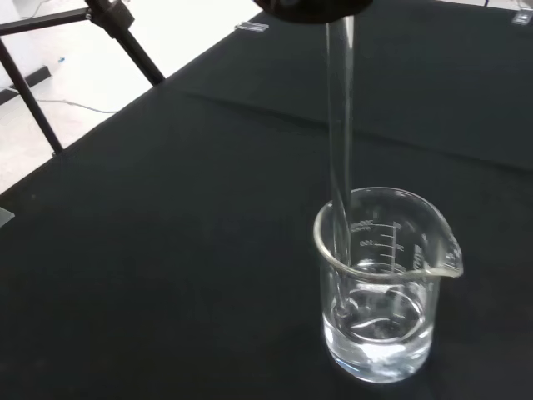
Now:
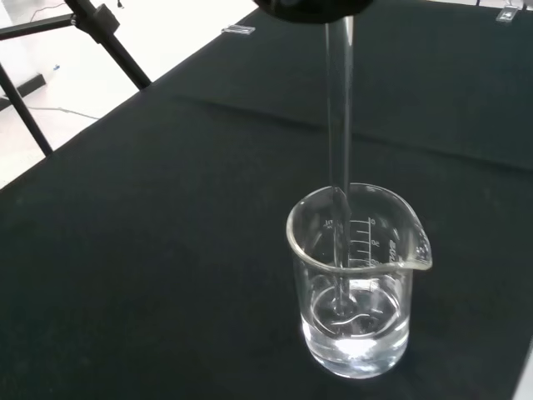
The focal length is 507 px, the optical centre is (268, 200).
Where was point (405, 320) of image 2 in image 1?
[430, 327]
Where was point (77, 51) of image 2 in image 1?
[82, 44]
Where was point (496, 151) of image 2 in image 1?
[516, 155]
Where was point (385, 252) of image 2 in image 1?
[409, 256]
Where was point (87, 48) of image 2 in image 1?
[97, 41]
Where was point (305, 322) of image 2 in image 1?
[327, 324]
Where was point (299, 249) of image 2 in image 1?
[327, 252]
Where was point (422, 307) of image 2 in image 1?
[443, 312]
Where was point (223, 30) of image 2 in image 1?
[236, 27]
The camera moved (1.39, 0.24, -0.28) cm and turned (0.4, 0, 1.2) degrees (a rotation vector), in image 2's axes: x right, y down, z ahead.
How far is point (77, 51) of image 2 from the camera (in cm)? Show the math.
In image 1: (82, 44)
Lens distortion: small
With the camera's turn undone = (82, 44) rotated by (-0.4, 0, -1.2) degrees = (79, 52)
Parallax in x = 79 - 77 = 2 px, too small to triangulate
Depth: about 253.3 cm
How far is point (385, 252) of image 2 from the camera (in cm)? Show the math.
In image 1: (409, 256)
Lens distortion: small
With the camera's turn undone = (409, 256) rotated by (-0.4, 0, -1.2) degrees = (410, 257)
Parallax in x = 410 - 385 = 25 px
Pixels from centre = 410 - 268 = 142 px
Depth = (focal length * move right - pixels from centre * move ahead) / parallax = (507 * 1.39 - 142 * (-0.28)) / 25 = (704.73 - (-39.76)) / 25 = 744.49 / 25 = 29.8 cm
